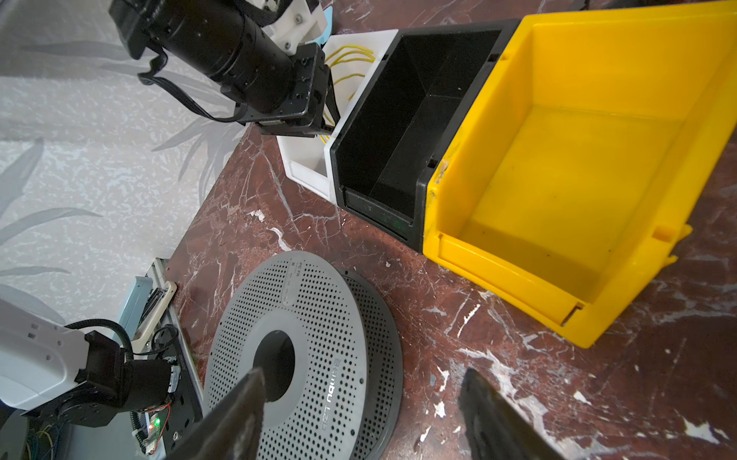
### Measure the straight-line distance from the grey spool @ (319, 318) to point (575, 446). I need it in cm. Return JSON.
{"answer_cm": 19.0}

### what depth is the grey spool @ (319, 318) at
I need it in cm. Return JSON.
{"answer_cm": 22.2}

### Let me check the distance from point (247, 404) to point (465, 323). I need it in cm. Return JSON.
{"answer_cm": 18.9}

### depth check: point (491, 412) vs point (575, 446), which is farther
Return JSON.
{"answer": "point (575, 446)"}

### Which one is closer up, point (247, 404) or point (311, 380)? Return JSON.
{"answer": "point (247, 404)"}

